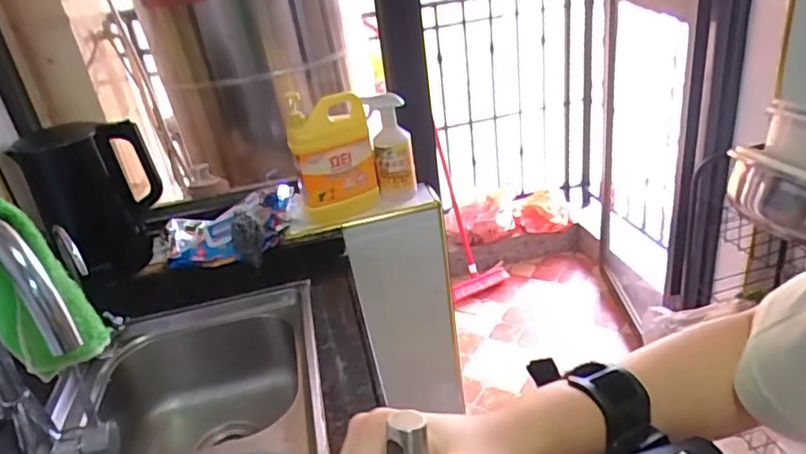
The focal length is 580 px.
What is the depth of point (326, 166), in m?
1.082
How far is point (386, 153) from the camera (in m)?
1.119
